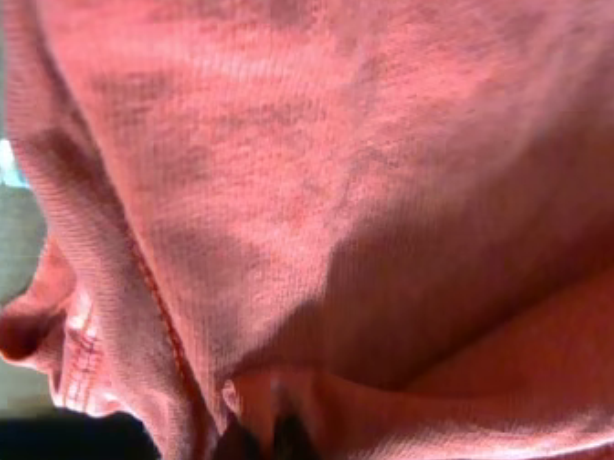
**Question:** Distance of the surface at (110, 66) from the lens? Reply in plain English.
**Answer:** That's 0.095 metres.

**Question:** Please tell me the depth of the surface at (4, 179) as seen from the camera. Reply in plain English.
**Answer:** About 0.134 metres from the camera.

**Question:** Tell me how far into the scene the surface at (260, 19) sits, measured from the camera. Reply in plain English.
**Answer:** It's 0.092 metres away.

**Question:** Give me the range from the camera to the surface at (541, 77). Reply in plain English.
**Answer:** It's about 0.113 metres away.

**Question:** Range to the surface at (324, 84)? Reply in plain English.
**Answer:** It's roughly 0.103 metres from the lens.

